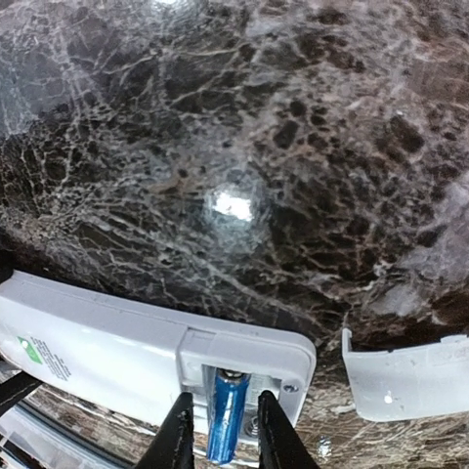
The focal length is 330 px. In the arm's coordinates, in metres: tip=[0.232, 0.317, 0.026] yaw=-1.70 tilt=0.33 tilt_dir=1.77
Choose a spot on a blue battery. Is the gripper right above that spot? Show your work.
Blue battery: at (228, 398)
Going straight down, the gripper lands at: (225, 404)
Error right in the picture ~ 0.000 m
Error up in the picture ~ 0.004 m
Picture right, in the arm's axes = (cos(yaw), sin(yaw)) = (cos(-1.70), sin(-1.70)) = (-0.129, -0.992)
Picture up, in the arm's axes = (-sin(yaw), cos(yaw)) = (0.992, -0.129)
Move = error right * picture right + error up * picture up = 0.000 * (-0.129, -0.992) + 0.004 * (0.992, -0.129) = (0.004, -0.001) m
Target = tip + move = (0.232, 0.317) + (0.004, -0.001) = (0.236, 0.316) m
Distance to move = sqrt(0.004**2 + (-0.001)**2) = 0.004 m
Lined up (within 0.02 m)? 0.004 < 0.02, so yes
